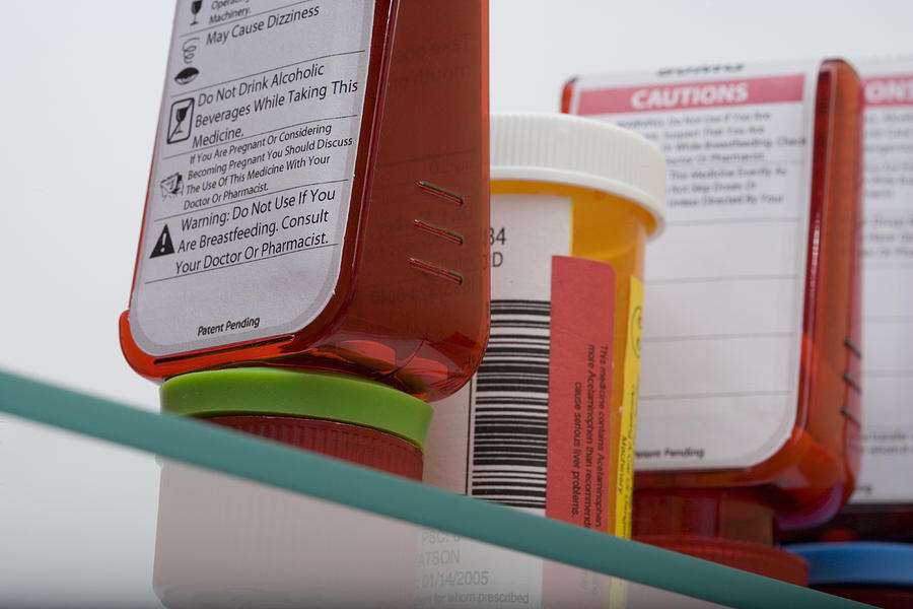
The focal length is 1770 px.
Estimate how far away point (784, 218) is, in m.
0.35
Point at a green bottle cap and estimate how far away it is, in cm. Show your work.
Pixel: (297, 398)
Endpoints: (161, 386), (429, 412)
Size in pixels = √((429 - 161)² + (412 - 386)²) = 269 px
Physical size ≈ 3.8 cm
Depth = focal length × physical size / size in pixels = 1770 × 3.8 / 269 = 25.0 cm
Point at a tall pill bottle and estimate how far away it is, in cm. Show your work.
Pixel: (746, 303)
Endpoints: (746, 64), (746, 567)
Size in pixels = 567 - 64 = 503 px
Physical size ≈ 9.7 cm
Depth = focal length × physical size / size in pixels = 1770 × 9.7 / 503 = 34.1 cm
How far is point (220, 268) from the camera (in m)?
0.26
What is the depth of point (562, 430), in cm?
28.2
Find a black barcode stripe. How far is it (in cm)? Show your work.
Pixel: (512, 407)
Endpoints: (506, 504), (518, 301)
Size in pixels = √((518 - 506)² + (504 - 301)²) = 203 px
Physical size ≈ 3.2 cm
Depth = focal length × physical size / size in pixels = 1770 × 3.2 / 203 = 27.9 cm
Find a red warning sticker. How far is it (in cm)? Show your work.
Pixel: (580, 392)
Endpoints: (578, 524), (580, 258)
Size in pixels = √((580 - 578)² + (524 - 258)²) = 266 px
Physical size ≈ 4.3 cm
Depth = focal length × physical size / size in pixels = 1770 × 4.3 / 266 = 28.6 cm
